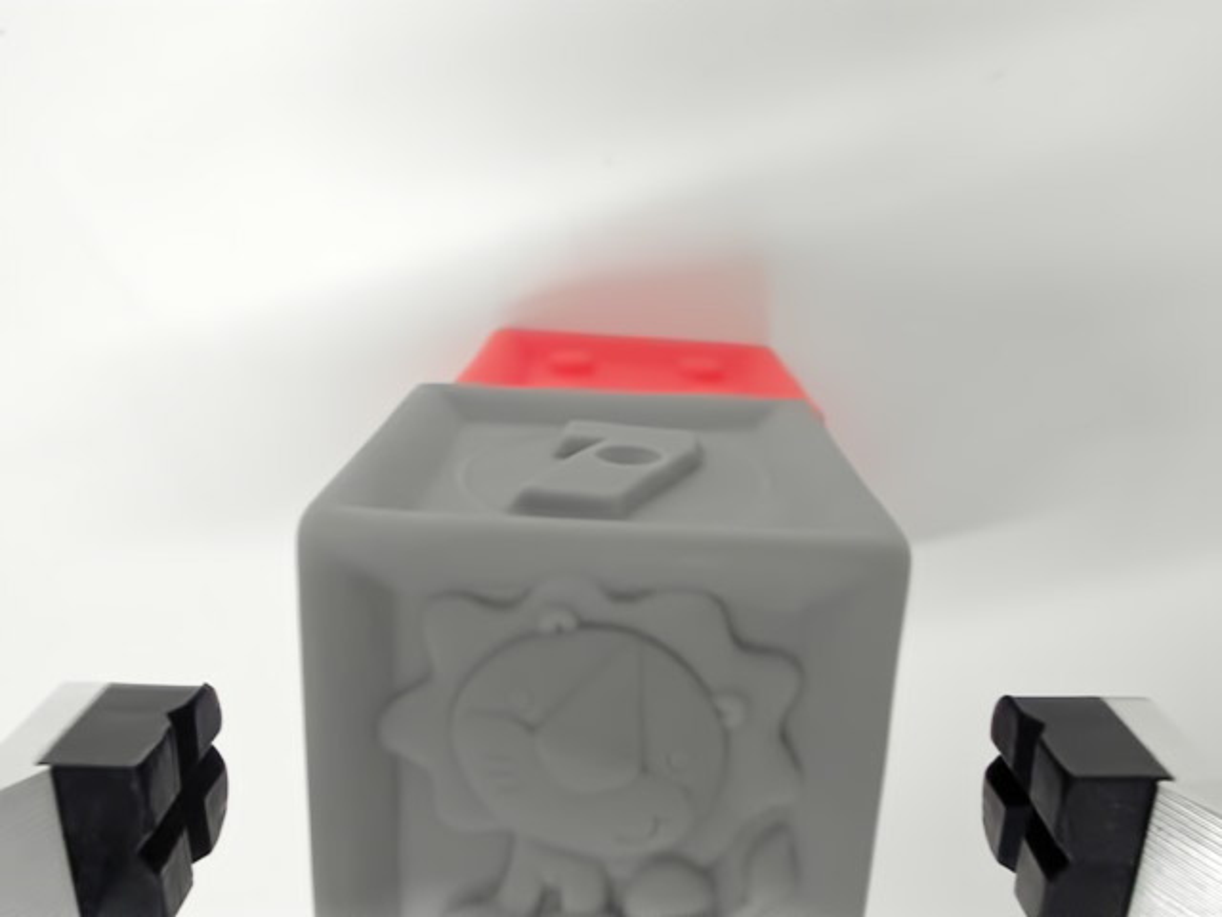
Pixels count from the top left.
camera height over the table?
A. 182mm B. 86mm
A.
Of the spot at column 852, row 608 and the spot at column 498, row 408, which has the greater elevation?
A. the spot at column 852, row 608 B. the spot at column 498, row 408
A.
